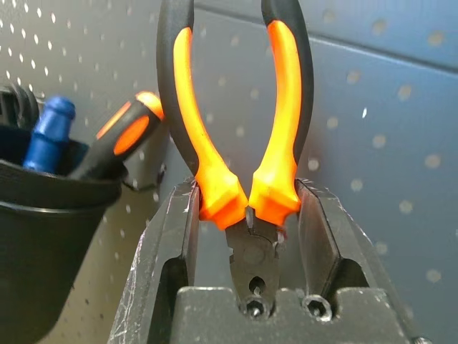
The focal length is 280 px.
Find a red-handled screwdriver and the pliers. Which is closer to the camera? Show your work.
Red-handled screwdriver: at (126, 130), depth ≈ 18.0 cm
Pliers: at (274, 200), depth ≈ 12.0 cm
Depths: 12.0 < 18.0
Closer to the camera: pliers
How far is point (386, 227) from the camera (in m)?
0.139
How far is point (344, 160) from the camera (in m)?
0.146
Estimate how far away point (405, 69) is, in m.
0.131
